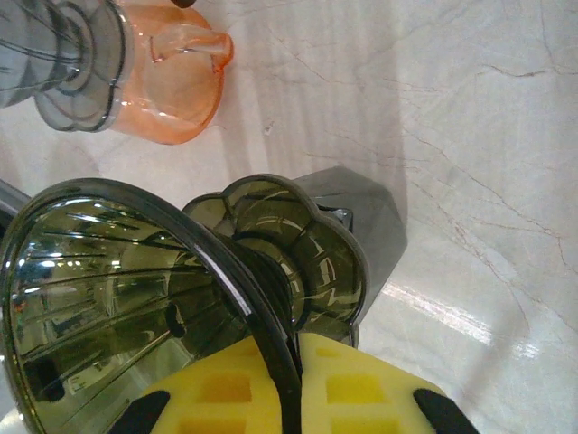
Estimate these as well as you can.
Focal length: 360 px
How far into the scene is the point at 550,323, counting from the camera? A rough figure will do. 20 cm
Estimate the distance from the camera to the point at 548,121. A rough figure will do. 19 cm
The point at 427,51 further away than the point at 115,228? yes
The point at 345,35 closer than the point at 130,193? no
Checking: how far is the point at 424,328 from my camera right now? A rough figure will do. 24 cm
Between the point at 548,121 and the point at 130,193, how far is it? A rough figure will do. 21 cm
Measure how far the point at 550,323 and the point at 115,228 are from each other. A rough figure will do. 23 cm
If you measured straight from the point at 424,328 to the point at 345,35 with a ruler, what would you get? A rough figure will do. 20 cm
